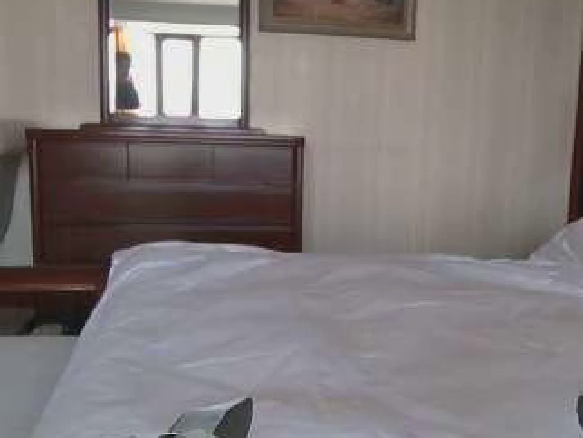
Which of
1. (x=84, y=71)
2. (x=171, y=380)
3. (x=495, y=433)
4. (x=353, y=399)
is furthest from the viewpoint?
(x=84, y=71)

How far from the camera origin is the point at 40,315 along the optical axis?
3217 mm

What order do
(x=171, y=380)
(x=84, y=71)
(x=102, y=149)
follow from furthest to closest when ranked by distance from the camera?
(x=84, y=71) > (x=102, y=149) > (x=171, y=380)

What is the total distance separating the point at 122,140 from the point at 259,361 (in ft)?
7.71

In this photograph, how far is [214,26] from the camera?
11.613 ft

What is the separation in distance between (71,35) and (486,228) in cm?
230.0

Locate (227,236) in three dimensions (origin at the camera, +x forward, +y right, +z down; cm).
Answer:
(323.6, -27.5, 8.1)

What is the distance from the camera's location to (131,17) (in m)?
3.50

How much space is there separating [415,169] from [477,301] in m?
2.53

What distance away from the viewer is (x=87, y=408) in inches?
32.00

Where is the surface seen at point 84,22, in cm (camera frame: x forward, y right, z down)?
(352.3, -95.7, -91.6)

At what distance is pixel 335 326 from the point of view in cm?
110.5

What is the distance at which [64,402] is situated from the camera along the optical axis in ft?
2.79

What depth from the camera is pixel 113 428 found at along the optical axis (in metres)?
0.75

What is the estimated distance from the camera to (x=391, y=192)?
3.77 m

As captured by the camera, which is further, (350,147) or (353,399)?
(350,147)

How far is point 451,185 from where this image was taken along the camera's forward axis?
149.36 inches

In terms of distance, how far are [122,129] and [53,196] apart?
401mm

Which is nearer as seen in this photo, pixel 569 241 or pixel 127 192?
pixel 569 241

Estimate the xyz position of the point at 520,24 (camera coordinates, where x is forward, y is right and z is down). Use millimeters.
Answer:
(3723, 1220, -1035)

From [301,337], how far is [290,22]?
2.80m

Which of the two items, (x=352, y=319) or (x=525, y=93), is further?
(x=525, y=93)

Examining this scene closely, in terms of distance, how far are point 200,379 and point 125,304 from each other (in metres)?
0.42
